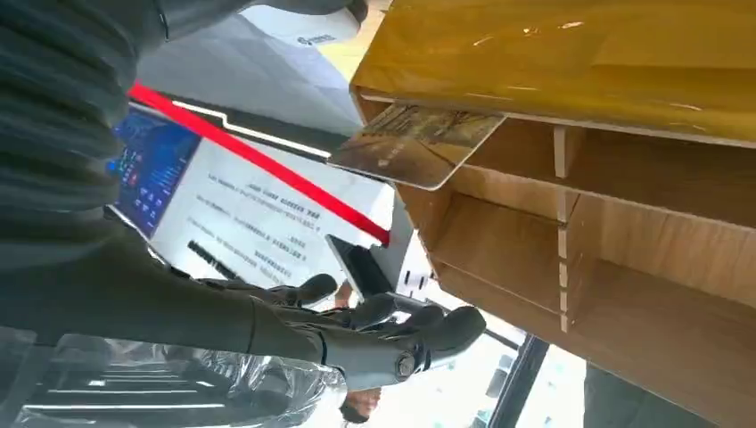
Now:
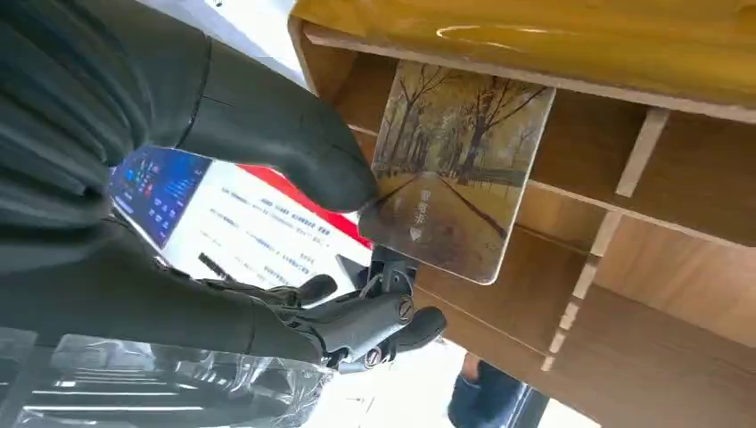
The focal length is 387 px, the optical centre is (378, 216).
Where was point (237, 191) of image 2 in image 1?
[224, 177]
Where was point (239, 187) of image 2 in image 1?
[226, 173]
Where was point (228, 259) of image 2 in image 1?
[218, 245]
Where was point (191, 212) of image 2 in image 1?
[177, 200]
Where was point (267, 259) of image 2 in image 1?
[257, 244]
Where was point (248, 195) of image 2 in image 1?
[235, 181]
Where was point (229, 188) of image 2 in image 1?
[216, 175]
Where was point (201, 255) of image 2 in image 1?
[190, 243]
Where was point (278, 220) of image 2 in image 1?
[266, 205]
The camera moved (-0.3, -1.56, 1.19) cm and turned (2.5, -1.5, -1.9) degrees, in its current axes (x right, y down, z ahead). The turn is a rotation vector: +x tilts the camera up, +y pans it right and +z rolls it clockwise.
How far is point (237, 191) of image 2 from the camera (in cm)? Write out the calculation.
In image 1: (224, 177)
Lens distortion: small
Without the rotation = (224, 177) rotated by (-2.5, 1.5, 1.9) degrees = (237, 189)
Parallax in y = 189 - 191 = -2 px, too small to triangulate
Depth by eye: about 437.6 cm
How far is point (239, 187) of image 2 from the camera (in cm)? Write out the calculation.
In image 1: (226, 173)
Lens distortion: small
Without the rotation = (226, 173) rotated by (-2.5, 1.5, 1.9) degrees = (239, 186)
Parallax in y = 186 - 187 = -1 px, too small to triangulate
Depth by eye: about 438.9 cm
